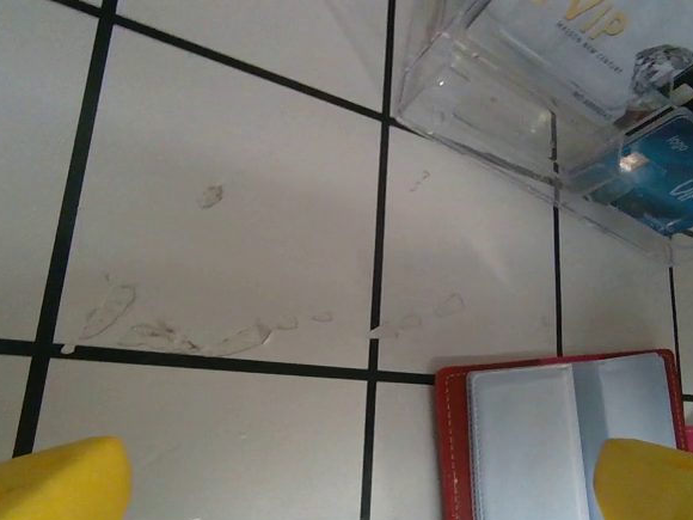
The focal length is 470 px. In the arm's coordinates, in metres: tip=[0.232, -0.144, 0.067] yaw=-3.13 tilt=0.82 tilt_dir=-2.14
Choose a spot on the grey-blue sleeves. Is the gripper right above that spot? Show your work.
Grey-blue sleeves: at (528, 466)
Spot straight below the gripper: (259, 433)
Gap right in the picture ≈ 0.104 m
Gap up in the picture ≈ -0.016 m
Picture right, in the arm's axes = (cos(yaw), sin(yaw)) = (cos(-3.13), sin(-3.13)) = (-1.000, -0.012)
Picture up, in the arm's axes = (-sin(yaw), cos(yaw)) = (0.012, -1.000)
Move = gap right × picture right + gap up × picture up = 0.104 × (-1.000, -0.012) + (-0.016) × (0.012, -1.000) = (-0.104, 0.015) m
New position = tip + move = (0.232, -0.144) + (-0.104, 0.015) = (0.128, -0.129) m
Distance to move = √((-0.104)² + 0.015²) = 0.105 m
Lined up (within 0.02 m)? 0.105 ≥ 0.02, so no
